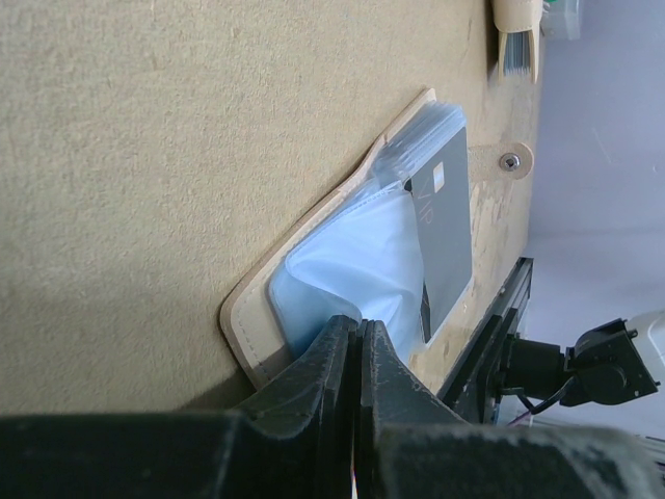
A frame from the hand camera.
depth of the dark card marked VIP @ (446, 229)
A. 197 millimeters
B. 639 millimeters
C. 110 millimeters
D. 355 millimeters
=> A
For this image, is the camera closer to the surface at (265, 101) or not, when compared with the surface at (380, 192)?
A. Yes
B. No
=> A
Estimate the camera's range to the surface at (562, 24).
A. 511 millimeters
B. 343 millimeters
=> A
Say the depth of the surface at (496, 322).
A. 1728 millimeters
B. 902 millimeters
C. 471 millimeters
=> C
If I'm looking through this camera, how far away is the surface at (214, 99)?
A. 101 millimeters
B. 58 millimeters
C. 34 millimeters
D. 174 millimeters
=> A
